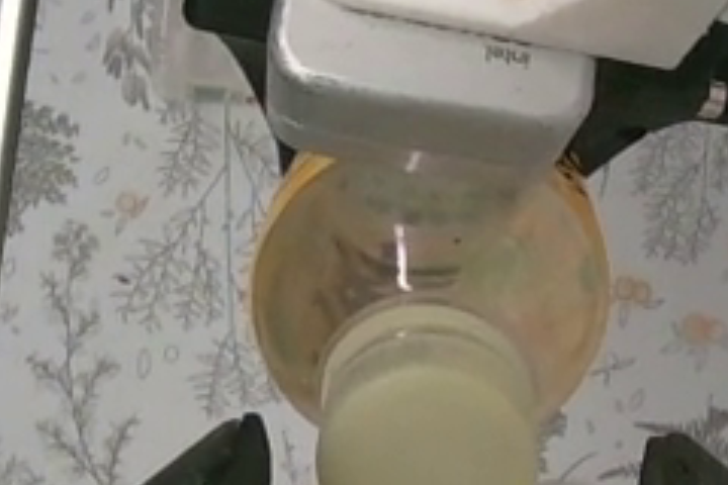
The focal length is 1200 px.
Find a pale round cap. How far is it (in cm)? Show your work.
Pixel: (432, 444)
Endpoints: (320, 433), (538, 433)
Apparent span = 538 - 320 = 218 px
Physical span ≈ 2.8 cm
Distance from the camera = focal length × physical span / apparent span = 1200 × 2.8 / 218 = 15.4 cm
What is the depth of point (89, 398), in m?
0.468
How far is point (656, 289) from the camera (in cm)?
52.2
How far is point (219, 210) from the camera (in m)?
0.484
